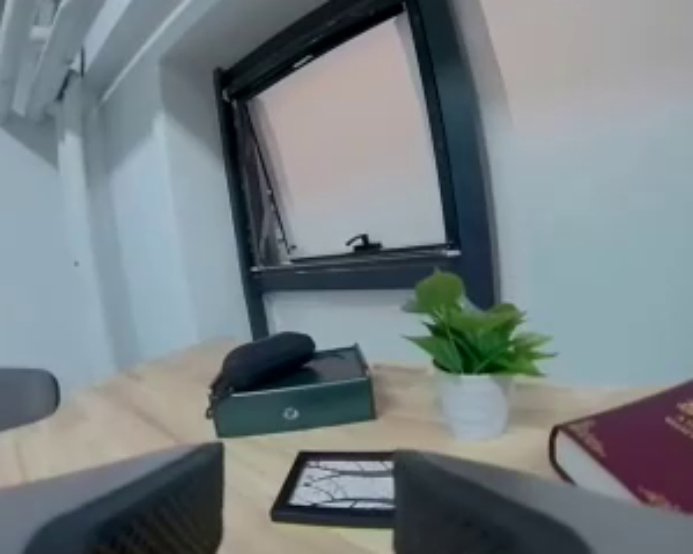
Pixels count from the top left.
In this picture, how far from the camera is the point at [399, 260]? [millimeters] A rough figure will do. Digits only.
989

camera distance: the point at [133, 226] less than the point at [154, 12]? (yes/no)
No.

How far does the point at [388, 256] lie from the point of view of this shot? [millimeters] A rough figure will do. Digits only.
1041

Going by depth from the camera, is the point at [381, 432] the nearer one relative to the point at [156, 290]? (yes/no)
Yes.

